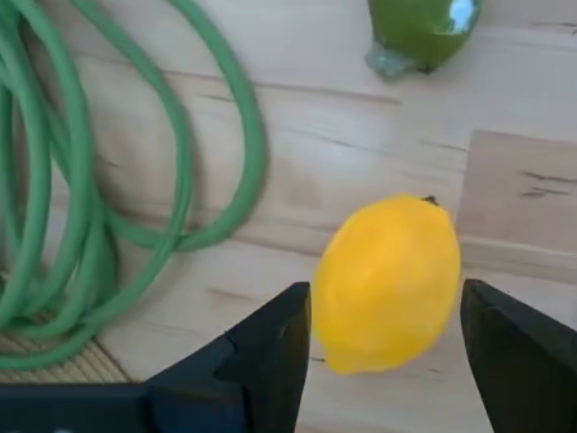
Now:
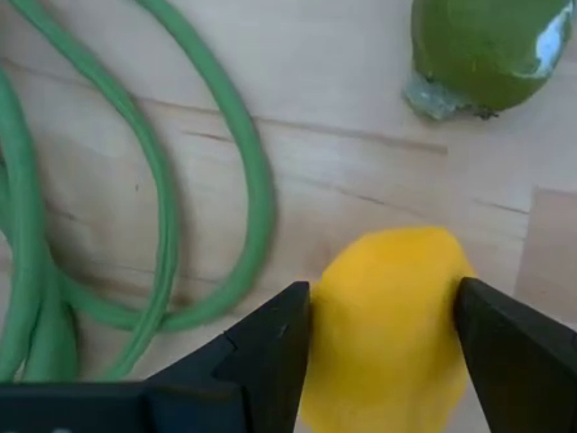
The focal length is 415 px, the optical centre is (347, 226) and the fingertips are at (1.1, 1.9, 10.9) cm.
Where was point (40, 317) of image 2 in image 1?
[90, 234]
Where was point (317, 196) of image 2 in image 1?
[300, 142]
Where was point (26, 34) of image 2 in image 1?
[85, 28]
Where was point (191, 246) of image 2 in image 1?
[202, 185]
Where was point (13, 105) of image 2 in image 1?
[75, 79]
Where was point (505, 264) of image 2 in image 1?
[450, 193]
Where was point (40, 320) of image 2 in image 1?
[90, 236]
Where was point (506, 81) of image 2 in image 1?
[432, 39]
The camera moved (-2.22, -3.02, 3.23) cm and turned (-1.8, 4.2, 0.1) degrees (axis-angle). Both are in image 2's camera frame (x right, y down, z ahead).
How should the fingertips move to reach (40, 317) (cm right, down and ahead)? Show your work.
Match in image 1: (90, 234)
Lens distortion: small
With the camera's turn undone = (90, 234) rotated by (1.8, -4.2, -0.1) degrees = (46, 222)
Disparity in y = 222 - 317 = -95 px
Pixels from centre = 222 - 226 = -4 px
Depth = (focal length * move down - pixels from centre * move ahead) / disparity = (415 * (-3.02) - (-4) * 3.23) / (-95) = (-1253.3 - (-12.92)) / (-95) = -1240.38 / (-95) = 13.1 cm
Right of the camera: about -9.9 cm
Down from the camera: about 2.9 cm
Offset = (right, down, depth) - fingertips = (-9.9, 2.9, 13.1) - (1.1, 1.9, 10.9) = (-11.0, 1.0, 2.2) cm
Would the fingertips close on that exact spot? no
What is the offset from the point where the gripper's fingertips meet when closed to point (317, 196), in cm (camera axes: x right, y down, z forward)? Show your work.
Match in image 1: (300, 142)
Lens distortion: small
With the camera's turn undone = (300, 142) rotated by (1.8, -4.2, -0.1) degrees = (268, 127)
Disparity in y = 127 - 196 = -69 px
Pixels from centre = 127 - 226 = -99 px
Depth = (focal length * move down - pixels from centre * move ahead) / disparity = (415 * (-3.02) - (-99) * 3.23) / (-69) = (-1253.3 - (-319.77)) / (-69) = -933.53 / (-69) = 13.5 cm
Right of the camera = (x - centre x) * depth / focal length = (317 - 347) * 13.5 / 415 = -1.0 cm
Down from the camera = (y - centre y) * depth / focal length = (196 - 226) * 13.5 / 415 = -1.0 cm
Offset = (right, down, depth) - fingertips = (-1.0, -1.0, 13.5) - (1.1, 1.9, 10.9) = (-2.1, -2.9, 2.6) cm
Would the fingertips close on that exact spot? no
